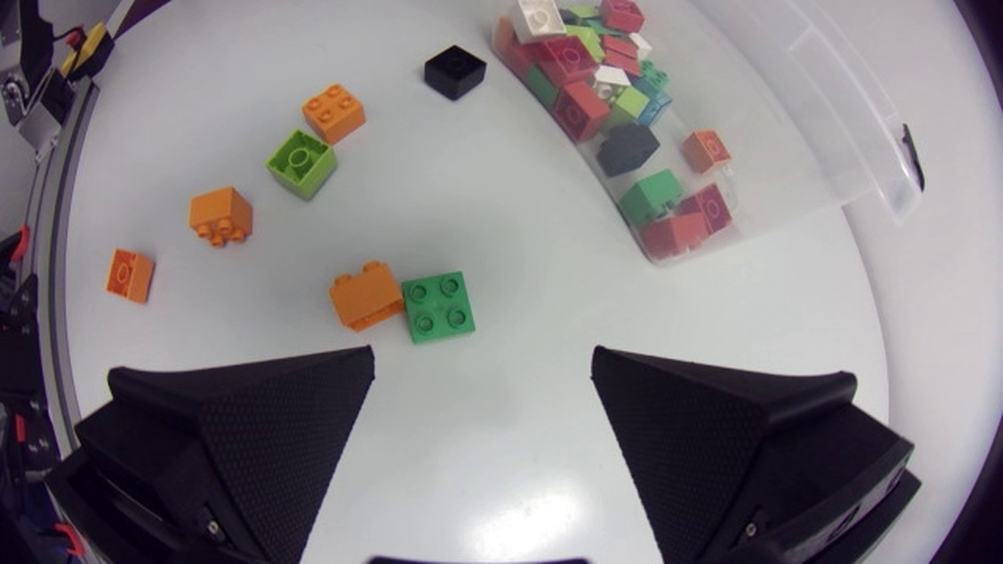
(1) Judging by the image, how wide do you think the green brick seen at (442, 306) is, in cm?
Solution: roughly 3.3 cm
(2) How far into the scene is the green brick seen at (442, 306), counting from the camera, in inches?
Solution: roughly 6.9 in
